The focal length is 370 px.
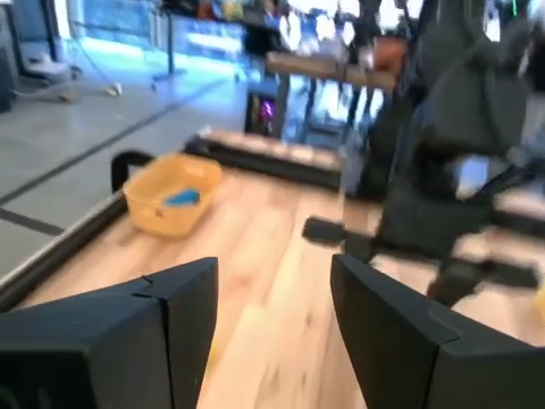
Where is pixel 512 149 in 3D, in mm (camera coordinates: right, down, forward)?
(151, -35, 246)

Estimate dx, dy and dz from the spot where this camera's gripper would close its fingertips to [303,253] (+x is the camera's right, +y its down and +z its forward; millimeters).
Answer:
(42, 49, 414)

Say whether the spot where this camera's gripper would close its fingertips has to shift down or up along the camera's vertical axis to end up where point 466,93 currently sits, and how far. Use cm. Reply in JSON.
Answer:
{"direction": "up", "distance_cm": 9.4}

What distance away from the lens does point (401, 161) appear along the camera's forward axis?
0.329m

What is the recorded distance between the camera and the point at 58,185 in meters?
2.080

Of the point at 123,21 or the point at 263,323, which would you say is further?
the point at 123,21

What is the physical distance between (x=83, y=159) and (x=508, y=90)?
2.585 m

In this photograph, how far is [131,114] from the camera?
128.11 inches

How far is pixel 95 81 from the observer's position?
3.852m

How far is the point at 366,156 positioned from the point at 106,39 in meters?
5.090

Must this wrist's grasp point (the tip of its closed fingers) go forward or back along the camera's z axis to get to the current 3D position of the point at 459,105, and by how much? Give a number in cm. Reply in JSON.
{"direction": "forward", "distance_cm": 14.4}

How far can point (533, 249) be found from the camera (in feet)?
2.067

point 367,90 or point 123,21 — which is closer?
point 367,90

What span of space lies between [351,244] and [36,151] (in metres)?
2.719

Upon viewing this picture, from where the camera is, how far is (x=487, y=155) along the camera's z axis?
25.5 cm

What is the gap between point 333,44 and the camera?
2.249 m

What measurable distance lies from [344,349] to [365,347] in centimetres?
33.5

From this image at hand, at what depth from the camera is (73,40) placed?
15.232 feet

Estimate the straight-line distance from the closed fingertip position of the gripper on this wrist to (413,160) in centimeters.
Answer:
24.0

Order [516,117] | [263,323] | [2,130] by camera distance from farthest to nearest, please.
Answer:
[2,130], [263,323], [516,117]

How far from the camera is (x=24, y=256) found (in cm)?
153.7

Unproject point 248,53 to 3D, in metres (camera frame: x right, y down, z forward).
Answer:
(-0.290, -1.726, 4.221)

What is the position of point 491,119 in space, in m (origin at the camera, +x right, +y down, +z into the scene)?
(0.140, -0.054, 0.249)

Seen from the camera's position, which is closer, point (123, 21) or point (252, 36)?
point (252, 36)

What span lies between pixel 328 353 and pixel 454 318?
0.342 m

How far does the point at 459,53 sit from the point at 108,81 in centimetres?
427.2

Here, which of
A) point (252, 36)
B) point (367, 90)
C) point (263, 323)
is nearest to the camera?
point (263, 323)
